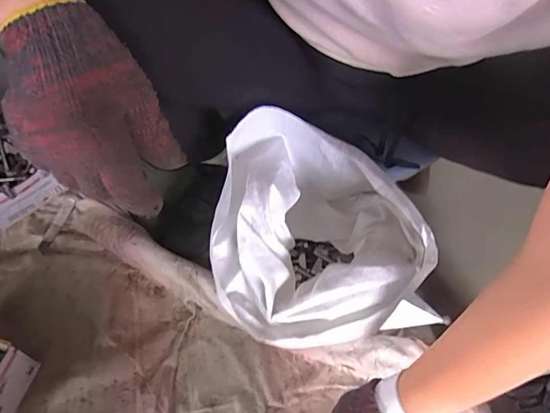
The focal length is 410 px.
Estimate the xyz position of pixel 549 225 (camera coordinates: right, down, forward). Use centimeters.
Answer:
(17.5, 1.2, 25.8)

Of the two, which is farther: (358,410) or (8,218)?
(8,218)

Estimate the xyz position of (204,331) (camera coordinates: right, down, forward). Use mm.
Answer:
(-102, 180, 584)

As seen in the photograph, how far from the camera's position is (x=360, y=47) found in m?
0.371

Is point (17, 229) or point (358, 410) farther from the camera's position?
point (17, 229)

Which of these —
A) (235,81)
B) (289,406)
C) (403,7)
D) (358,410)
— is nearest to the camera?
(403,7)

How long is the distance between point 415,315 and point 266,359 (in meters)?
0.216

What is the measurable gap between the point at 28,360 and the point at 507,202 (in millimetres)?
723

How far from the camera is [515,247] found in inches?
24.10

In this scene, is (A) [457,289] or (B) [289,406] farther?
(A) [457,289]

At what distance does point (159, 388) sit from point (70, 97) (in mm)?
432

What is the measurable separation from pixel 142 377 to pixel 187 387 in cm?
6.5

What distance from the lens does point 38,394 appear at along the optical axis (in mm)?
536

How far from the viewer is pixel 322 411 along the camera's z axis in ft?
1.746

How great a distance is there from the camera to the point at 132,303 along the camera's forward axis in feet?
1.979

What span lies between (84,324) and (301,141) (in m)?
0.407

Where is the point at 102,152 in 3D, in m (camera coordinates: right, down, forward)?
(-0.104, -0.033, 0.246)

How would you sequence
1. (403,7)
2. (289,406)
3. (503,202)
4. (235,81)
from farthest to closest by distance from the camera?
(503,202), (289,406), (235,81), (403,7)

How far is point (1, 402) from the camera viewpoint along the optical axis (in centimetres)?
49.4

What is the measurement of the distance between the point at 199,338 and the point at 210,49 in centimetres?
38.6

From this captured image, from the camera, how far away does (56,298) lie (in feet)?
1.984

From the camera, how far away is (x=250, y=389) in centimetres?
54.5

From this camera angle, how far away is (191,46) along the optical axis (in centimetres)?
42.7
